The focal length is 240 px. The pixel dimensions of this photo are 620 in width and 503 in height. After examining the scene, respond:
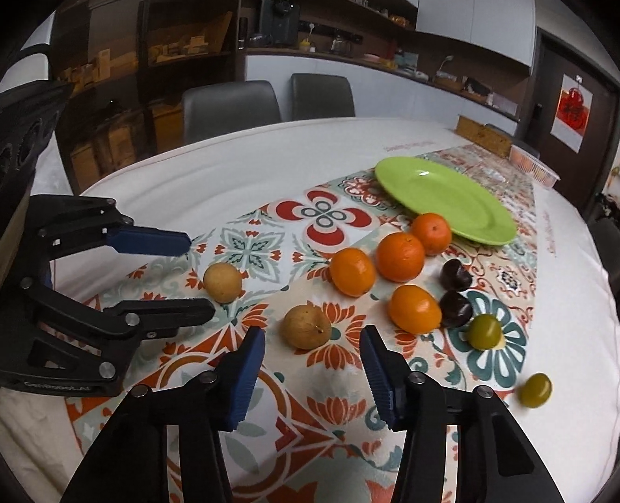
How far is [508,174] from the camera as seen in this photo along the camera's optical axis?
0.531m

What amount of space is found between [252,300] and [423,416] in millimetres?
132

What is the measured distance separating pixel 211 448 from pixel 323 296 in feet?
0.436

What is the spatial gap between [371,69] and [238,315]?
1.611 m

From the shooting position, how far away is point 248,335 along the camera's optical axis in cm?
10.3

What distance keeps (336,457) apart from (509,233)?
11.90 inches

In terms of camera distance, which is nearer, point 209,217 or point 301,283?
point 301,283

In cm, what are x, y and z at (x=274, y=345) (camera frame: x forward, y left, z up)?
(13.9, 2.1, -5.7)

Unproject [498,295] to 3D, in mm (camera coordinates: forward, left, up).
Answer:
(179, -181, -40)

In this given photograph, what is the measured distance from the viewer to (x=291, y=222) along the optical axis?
9.16 inches

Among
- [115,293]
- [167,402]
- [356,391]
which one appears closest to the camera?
[167,402]

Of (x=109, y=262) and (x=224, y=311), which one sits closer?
(x=224, y=311)

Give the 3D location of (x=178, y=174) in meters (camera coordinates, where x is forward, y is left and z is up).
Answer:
(0.311, 0.194, 0.117)

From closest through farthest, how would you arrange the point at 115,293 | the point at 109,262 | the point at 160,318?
the point at 160,318 → the point at 115,293 → the point at 109,262

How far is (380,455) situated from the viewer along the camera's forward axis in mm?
91

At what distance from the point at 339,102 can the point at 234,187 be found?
3.487 feet

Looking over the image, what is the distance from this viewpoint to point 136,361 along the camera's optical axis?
117 mm

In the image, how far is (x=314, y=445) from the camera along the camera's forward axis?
9.6 cm

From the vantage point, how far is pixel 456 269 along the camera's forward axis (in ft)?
0.555

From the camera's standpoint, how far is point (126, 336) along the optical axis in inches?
2.95

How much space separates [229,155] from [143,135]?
2.742ft

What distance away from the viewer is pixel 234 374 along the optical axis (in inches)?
3.01

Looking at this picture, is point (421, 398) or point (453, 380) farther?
point (453, 380)
